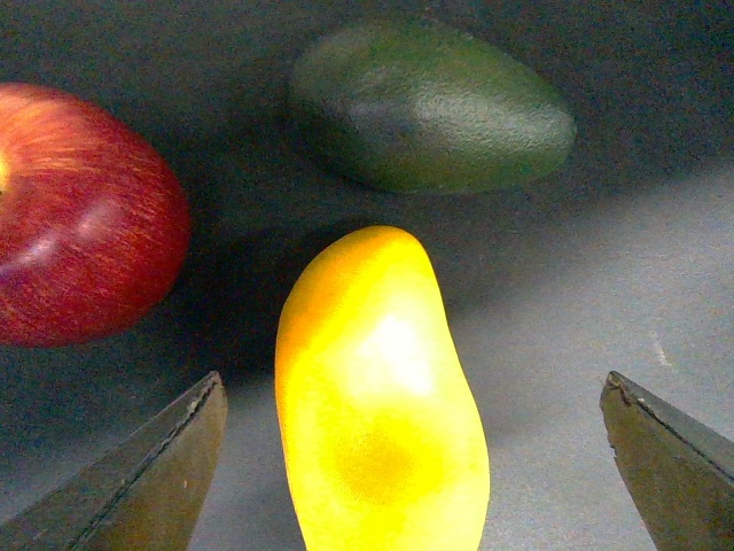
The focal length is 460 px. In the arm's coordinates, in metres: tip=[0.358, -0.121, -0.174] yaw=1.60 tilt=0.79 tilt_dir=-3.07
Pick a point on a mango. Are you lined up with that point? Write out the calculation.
Mango: at (379, 402)
Where the gripper would land, going straight down: (399, 387)
Gap right in the image ≈ -0.005 m
Gap up in the image ≈ -0.004 m
Image right, in the arm's axes = (cos(yaw), sin(yaw)) = (cos(1.60), sin(1.60)) = (-0.029, 1.000)
Image up, in the arm's axes = (-sin(yaw), cos(yaw)) = (-1.000, -0.029)
Move = gap right × image right + gap up × image up = -0.005 × (-0.029, 1.000) + (-0.004) × (-1.000, -0.029) = (0.004, -0.005) m
Target = tip + move = (0.358, -0.121) + (0.004, -0.005) = (0.362, -0.126) m
Distance to move = √(0.004² + (-0.005)²) = 0.006 m
Lined up (within 0.02 m)? 0.006 < 0.02, so yes
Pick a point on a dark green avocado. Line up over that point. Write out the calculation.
Dark green avocado: at (436, 103)
Where the gripper would land, going straight down: (399, 387)
Gap right in the image ≈ 0.011 m
Gap up in the image ≈ 0.082 m
Image right, in the arm's axes = (cos(yaw), sin(yaw)) = (cos(1.60), sin(1.60)) = (-0.029, 1.000)
Image up, in the arm's axes = (-sin(yaw), cos(yaw)) = (-1.000, -0.029)
Move = gap right × image right + gap up × image up = 0.011 × (-0.029, 1.000) + 0.082 × (-1.000, -0.029) = (-0.082, 0.009) m
Target = tip + move = (0.358, -0.121) + (-0.082, 0.009) = (0.276, -0.112) m
Distance to move = √((-0.082)² + 0.009²) = 0.082 m
Lined up already (within 0.02 m)? 0.082 ≥ 0.02, so no
